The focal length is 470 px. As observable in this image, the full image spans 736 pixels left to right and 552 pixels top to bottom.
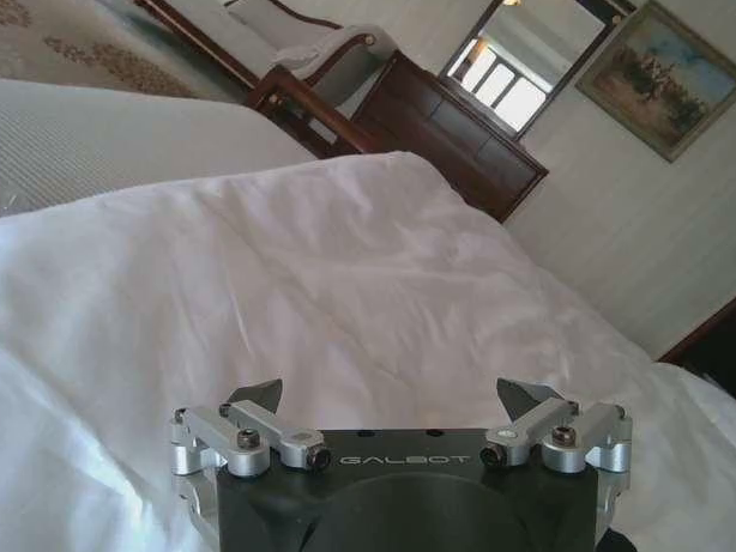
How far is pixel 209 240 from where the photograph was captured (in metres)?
0.303

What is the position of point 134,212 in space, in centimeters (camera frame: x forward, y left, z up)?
(27.7, 13.7, 3.7)

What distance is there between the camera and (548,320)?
0.847 m

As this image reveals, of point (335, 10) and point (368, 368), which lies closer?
point (368, 368)

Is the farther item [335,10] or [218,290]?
[335,10]

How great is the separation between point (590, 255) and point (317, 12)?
8.430 ft

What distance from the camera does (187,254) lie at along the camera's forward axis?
274 mm

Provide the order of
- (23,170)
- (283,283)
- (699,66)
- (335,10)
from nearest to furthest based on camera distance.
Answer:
1. (283,283)
2. (23,170)
3. (699,66)
4. (335,10)

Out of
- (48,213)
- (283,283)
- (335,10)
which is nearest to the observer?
(48,213)

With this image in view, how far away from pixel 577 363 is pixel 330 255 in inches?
19.66

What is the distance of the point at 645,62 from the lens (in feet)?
9.638

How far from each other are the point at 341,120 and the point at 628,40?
2407 millimetres

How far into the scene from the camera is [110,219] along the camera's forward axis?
0.257 m

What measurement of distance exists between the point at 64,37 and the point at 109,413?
260.4cm

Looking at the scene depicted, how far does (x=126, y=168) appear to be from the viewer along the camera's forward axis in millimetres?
730

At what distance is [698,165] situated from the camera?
119.42 inches

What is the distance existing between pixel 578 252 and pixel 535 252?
292 millimetres

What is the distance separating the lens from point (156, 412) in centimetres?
19.3

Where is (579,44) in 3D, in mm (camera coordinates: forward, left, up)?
(2980, -1336, 1461)

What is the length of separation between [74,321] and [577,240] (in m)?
3.529

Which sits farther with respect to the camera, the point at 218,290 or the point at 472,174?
the point at 472,174

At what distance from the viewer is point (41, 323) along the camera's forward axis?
0.593 feet

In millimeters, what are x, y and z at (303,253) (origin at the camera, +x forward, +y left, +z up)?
(430, 58, 21)
